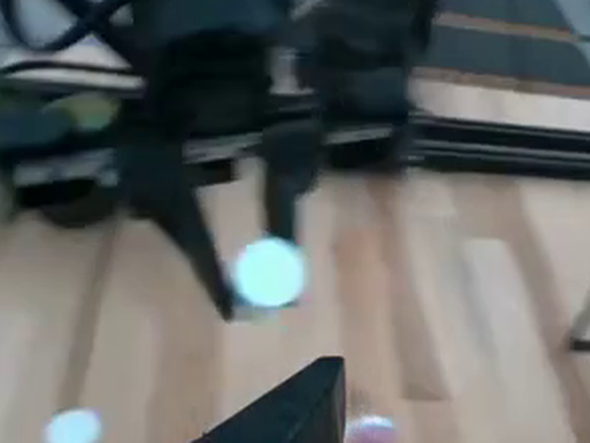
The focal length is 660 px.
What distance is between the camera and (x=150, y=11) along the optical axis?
0.951ft

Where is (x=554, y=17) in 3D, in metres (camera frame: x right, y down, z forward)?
(1.308, -1.035, 3.215)

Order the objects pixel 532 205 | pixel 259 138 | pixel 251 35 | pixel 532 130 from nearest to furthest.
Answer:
1. pixel 251 35
2. pixel 259 138
3. pixel 532 205
4. pixel 532 130

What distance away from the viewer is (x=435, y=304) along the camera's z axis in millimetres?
552

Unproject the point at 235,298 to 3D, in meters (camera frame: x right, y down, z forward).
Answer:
(-0.022, 0.031, 0.266)

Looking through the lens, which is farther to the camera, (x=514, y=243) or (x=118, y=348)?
(x=514, y=243)

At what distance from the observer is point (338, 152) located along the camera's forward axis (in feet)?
2.22

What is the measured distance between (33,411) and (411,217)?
35.8 centimetres

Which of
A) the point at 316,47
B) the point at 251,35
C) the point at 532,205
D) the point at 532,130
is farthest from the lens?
the point at 532,130

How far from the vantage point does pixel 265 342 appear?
510 millimetres

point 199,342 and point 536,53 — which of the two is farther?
point 536,53

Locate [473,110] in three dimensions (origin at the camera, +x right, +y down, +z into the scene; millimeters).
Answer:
(217, -135, 782)

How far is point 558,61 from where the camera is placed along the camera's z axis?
287.6cm

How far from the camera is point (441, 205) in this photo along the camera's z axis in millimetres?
655

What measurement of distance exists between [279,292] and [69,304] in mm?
317

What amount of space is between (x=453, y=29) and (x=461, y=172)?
247.0 cm

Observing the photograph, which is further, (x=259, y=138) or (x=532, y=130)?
(x=532, y=130)

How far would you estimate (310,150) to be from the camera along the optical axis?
305 mm

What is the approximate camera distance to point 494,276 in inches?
22.97

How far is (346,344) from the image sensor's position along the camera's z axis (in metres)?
0.51

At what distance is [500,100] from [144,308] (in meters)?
0.52

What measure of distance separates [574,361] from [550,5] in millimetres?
3277

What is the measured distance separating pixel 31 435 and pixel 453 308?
32.6 centimetres
